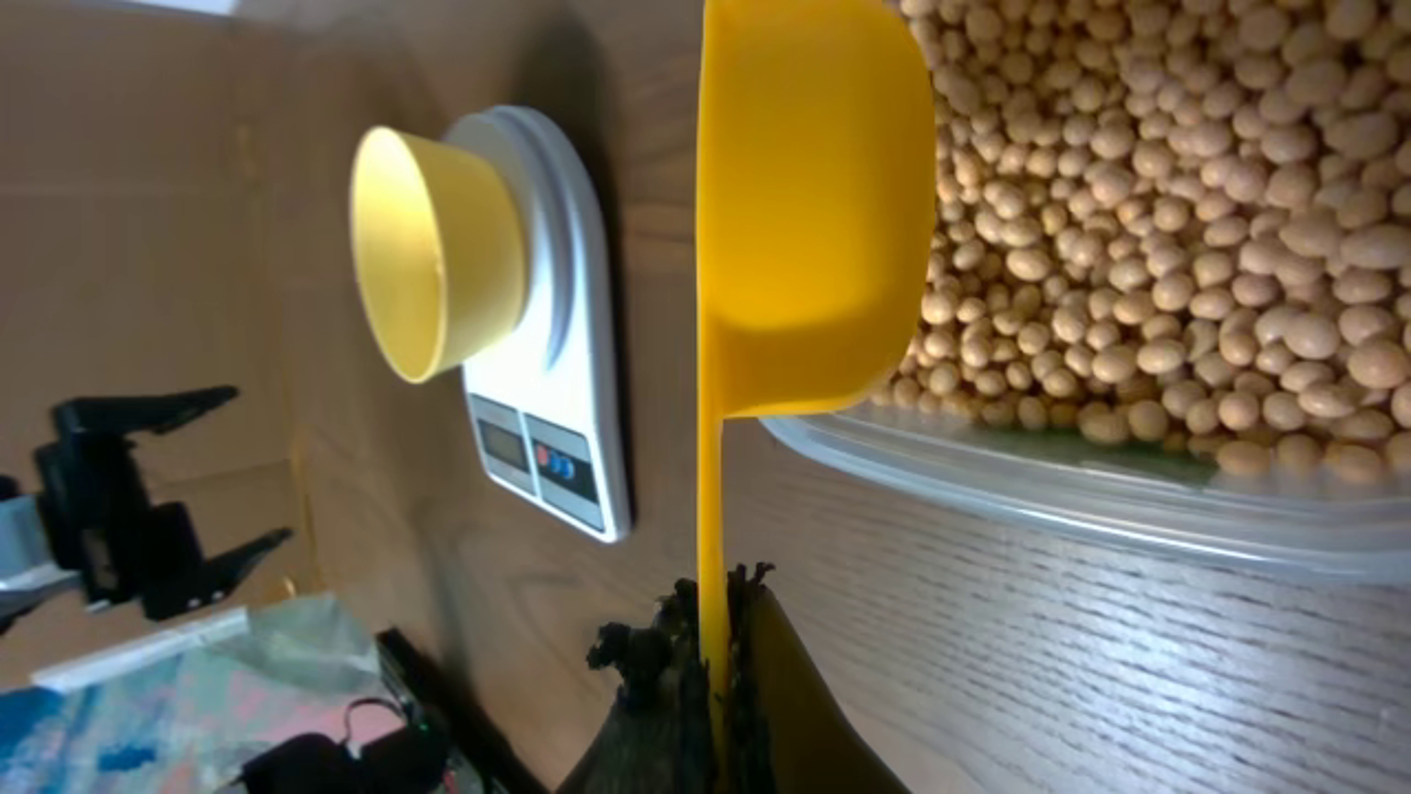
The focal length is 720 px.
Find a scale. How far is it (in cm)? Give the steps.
Location: (541, 378)
Endpoints: (517, 107), (551, 511)
Span in pixels = √((551 - 517)² + (511 - 107)²) = 405 px
Real span ≈ 21.6 cm
Distance = focal length · real span / span in pixels = 720 · 21.6 / 405 = 38.4 cm
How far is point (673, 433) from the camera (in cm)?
33.4
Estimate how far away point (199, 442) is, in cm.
98.0
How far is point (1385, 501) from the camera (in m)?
0.101
